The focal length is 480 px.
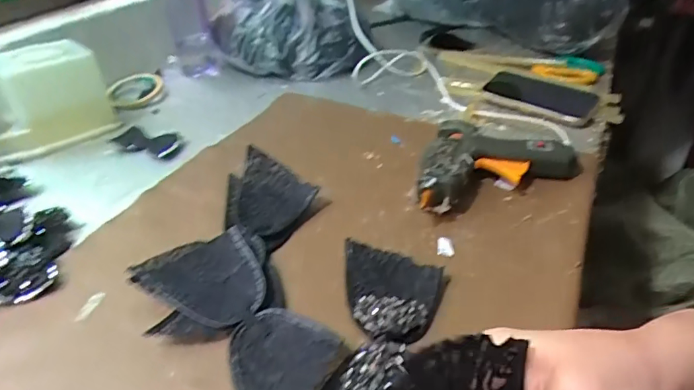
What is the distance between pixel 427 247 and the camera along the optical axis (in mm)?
480

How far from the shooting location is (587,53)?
2.678 ft

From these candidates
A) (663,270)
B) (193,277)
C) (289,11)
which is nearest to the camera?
(193,277)

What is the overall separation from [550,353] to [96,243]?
0.451m

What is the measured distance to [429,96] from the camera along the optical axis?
0.743 metres

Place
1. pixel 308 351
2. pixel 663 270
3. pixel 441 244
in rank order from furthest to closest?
pixel 663 270 → pixel 441 244 → pixel 308 351

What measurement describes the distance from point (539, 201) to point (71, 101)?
629 millimetres

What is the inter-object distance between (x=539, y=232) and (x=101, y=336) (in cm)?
41.7

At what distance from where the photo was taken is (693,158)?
1.663 meters

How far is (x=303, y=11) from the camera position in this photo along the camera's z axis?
874 millimetres

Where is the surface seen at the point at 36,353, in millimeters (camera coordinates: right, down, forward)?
(-250, 128, 384)

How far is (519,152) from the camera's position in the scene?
1.793 ft

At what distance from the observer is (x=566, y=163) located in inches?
21.63

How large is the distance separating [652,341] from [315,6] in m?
0.760

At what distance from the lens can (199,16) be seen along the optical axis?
84.5 cm

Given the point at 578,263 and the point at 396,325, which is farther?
the point at 578,263

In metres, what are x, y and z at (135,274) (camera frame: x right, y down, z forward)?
(-0.183, 0.069, 0.413)

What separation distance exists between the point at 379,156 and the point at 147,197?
0.284 metres

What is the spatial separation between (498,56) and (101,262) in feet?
2.224

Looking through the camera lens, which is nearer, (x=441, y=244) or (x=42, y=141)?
(x=441, y=244)

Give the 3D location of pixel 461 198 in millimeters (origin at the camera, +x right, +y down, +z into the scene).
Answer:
(124, 4, 518)

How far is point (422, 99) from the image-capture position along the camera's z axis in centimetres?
75.0

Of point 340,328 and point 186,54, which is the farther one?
point 186,54
